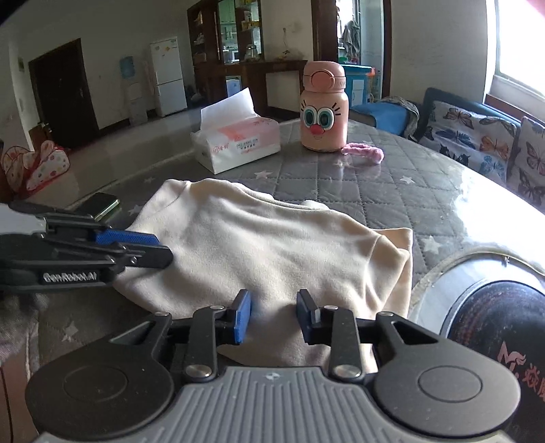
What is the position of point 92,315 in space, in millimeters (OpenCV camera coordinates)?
(-165, 73, 179)

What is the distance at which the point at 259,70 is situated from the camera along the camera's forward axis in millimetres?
1989

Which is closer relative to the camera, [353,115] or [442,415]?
[442,415]

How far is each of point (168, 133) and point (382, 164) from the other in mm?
3367

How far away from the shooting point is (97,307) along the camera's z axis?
187 millimetres

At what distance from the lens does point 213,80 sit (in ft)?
10.971

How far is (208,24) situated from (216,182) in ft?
15.169

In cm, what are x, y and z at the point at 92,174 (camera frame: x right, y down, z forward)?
(-212.6, -72.1, 235.5)

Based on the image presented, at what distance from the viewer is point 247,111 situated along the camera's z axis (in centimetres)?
38.2

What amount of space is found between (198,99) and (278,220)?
4.669m

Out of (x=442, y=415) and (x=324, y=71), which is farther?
(x=324, y=71)

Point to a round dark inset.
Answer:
[494,323]

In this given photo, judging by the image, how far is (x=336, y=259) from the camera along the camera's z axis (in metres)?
0.190

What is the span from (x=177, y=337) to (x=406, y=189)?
0.330 m

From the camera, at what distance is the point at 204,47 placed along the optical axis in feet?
11.055

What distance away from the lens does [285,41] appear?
216.2cm

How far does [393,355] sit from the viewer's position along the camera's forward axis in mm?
60

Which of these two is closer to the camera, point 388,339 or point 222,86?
point 388,339
